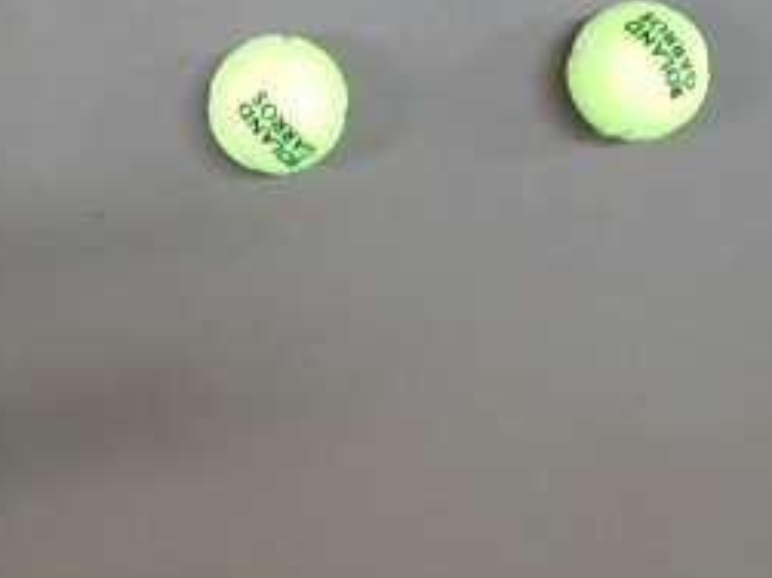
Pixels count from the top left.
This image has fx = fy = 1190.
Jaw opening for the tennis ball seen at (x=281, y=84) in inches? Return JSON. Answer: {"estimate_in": 2.6}
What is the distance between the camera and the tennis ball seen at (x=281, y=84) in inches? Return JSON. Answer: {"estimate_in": 22.2}
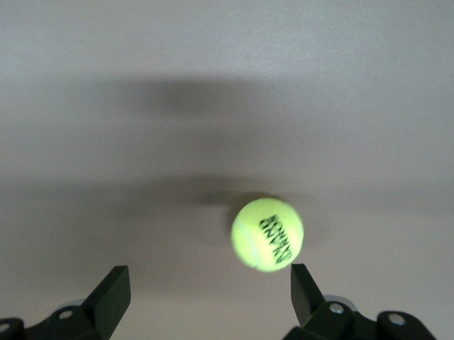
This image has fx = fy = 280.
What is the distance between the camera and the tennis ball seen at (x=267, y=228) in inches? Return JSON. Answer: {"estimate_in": 9.5}
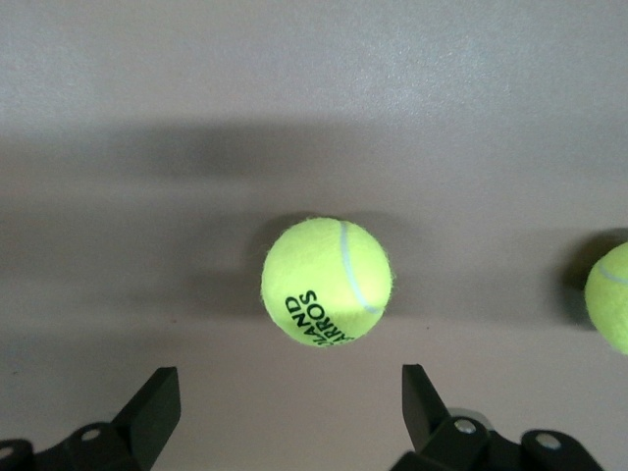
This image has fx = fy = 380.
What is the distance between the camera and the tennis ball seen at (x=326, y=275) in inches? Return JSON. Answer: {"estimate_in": 7.0}
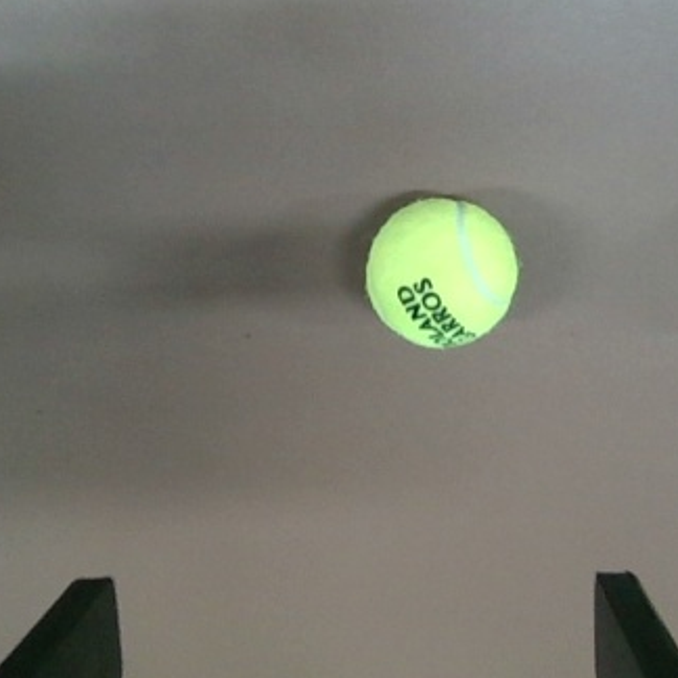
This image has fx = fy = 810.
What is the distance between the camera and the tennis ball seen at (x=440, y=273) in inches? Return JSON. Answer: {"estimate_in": 13.5}
